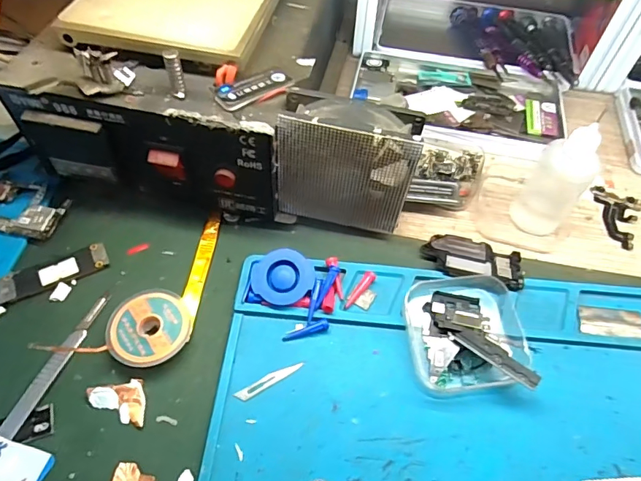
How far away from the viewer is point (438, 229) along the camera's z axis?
0.320 m

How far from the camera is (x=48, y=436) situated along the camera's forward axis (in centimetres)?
23.1

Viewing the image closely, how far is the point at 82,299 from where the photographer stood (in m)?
0.277

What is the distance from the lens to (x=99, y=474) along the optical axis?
0.731 ft

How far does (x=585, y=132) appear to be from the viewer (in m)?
0.262

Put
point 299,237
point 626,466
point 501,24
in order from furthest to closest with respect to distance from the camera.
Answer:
point 501,24, point 299,237, point 626,466

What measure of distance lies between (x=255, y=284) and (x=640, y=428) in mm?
224

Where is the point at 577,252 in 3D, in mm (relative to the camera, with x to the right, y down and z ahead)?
(176, 8, 310)

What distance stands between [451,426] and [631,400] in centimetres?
10.3

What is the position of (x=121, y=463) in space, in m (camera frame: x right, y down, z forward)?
(-0.099, 0.111, 0.226)

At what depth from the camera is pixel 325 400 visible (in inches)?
9.63

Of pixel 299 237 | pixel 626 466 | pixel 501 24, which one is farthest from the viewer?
pixel 501 24

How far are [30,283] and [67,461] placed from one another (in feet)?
0.360

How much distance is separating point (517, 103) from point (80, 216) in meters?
0.357

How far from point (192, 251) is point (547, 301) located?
22.8 cm

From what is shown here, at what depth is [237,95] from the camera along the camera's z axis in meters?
0.248

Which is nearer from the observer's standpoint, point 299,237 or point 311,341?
point 311,341

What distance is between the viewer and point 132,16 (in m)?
0.259

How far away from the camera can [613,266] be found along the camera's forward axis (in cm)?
30.3

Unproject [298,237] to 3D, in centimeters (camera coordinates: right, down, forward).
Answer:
(-1.5, -0.2, 31.1)

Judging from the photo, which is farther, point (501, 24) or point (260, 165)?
point (501, 24)

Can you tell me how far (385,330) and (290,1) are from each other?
0.763ft

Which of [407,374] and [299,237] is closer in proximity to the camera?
[407,374]
